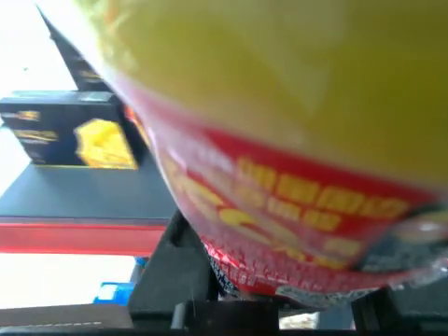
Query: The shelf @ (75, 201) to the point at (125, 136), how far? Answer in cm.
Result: 10.2 cm
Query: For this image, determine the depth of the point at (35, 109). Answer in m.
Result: 0.378 m
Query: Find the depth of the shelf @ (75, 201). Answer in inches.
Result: 15.5 in
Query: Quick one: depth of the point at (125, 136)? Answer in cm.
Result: 38.5 cm
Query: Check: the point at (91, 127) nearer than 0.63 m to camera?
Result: Yep
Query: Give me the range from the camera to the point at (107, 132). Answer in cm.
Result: 38.4 cm
